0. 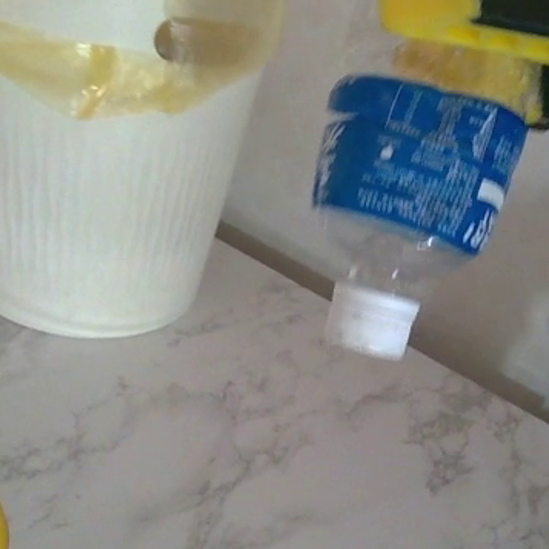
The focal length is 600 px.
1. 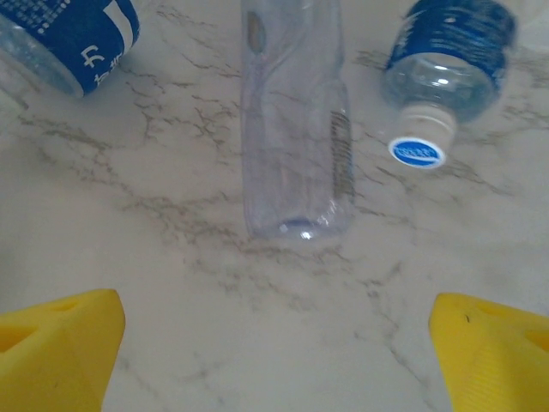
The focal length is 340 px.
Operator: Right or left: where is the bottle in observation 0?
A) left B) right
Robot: B) right
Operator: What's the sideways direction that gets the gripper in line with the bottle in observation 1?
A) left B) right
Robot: B) right
